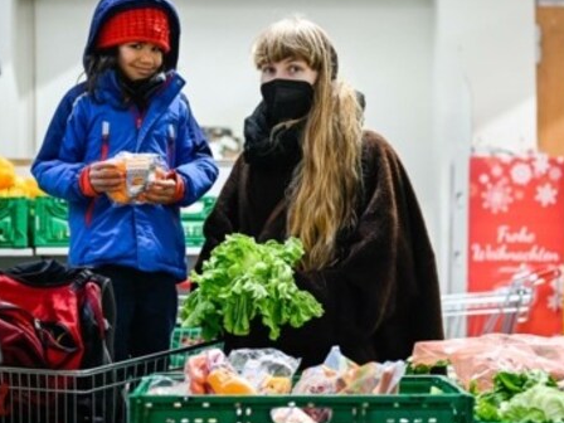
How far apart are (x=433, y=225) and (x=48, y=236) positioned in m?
2.90

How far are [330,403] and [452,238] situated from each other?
486 cm

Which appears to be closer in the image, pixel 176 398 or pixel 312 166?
pixel 176 398

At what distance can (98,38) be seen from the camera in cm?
384

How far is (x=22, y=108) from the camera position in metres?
7.76

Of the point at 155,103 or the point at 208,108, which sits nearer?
the point at 155,103

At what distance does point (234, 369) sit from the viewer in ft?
9.66

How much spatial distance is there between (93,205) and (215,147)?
11.8 feet

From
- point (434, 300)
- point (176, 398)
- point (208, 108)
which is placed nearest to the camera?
point (176, 398)

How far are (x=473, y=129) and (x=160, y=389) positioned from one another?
5439mm

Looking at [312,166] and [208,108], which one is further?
[208,108]

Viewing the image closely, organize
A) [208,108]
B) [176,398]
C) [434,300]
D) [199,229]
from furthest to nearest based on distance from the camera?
[208,108]
[199,229]
[434,300]
[176,398]

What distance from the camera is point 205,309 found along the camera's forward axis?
329cm

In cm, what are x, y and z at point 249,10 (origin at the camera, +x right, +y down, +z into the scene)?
(-21, -130, 794)

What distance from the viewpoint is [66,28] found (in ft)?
25.7

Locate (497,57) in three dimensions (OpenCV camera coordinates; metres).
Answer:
(1.36, -0.98, 7.80)

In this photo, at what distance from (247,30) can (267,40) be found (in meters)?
4.35

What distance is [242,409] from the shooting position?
2.54 metres

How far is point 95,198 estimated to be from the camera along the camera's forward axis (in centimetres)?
379

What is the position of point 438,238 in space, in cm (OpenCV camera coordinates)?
(99, 17, 781)

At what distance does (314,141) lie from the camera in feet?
11.9

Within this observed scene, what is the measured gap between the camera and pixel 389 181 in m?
3.61

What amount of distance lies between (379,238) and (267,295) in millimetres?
463
